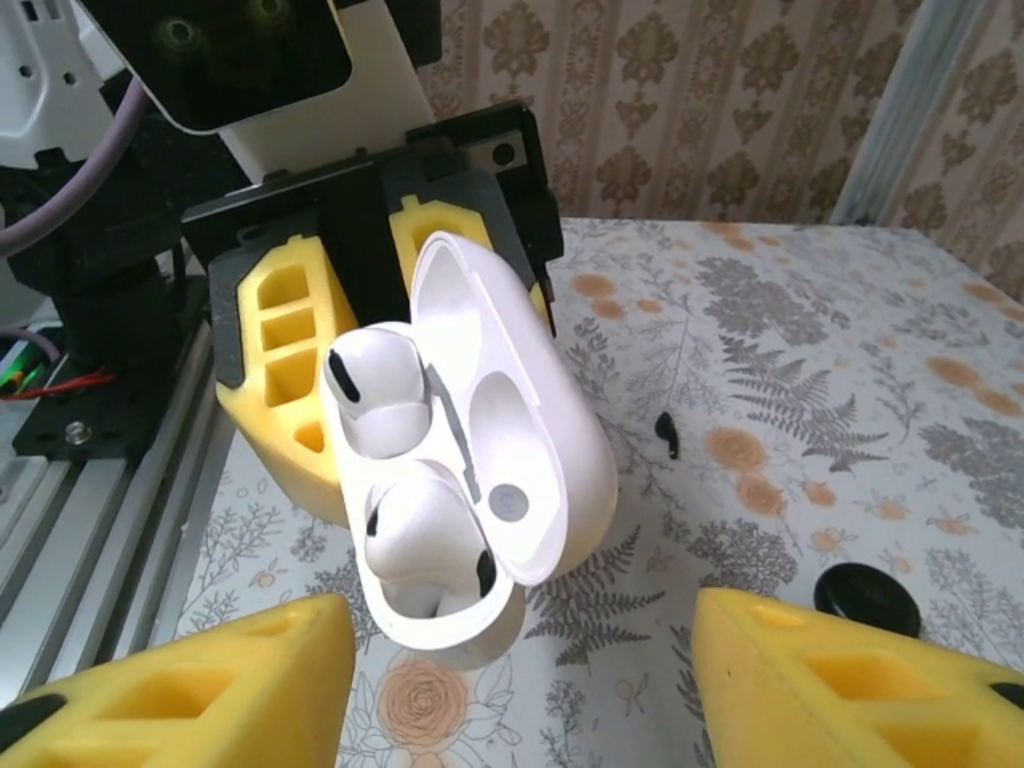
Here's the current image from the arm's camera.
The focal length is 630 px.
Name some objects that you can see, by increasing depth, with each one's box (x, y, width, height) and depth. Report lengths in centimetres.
- white wireless earbud: [365, 472, 131, 142]; 8.2 cm
- small black plastic part: [477, 550, 19, 48]; 8.6 cm
- small black plastic part: [328, 350, 34, 53]; 9.9 cm
- white wireless earbud: [326, 328, 104, 131]; 9.9 cm
- black round cap: [814, 563, 108, 74]; 31.0 cm
- small black plastic part: [654, 411, 24, 48]; 41.9 cm

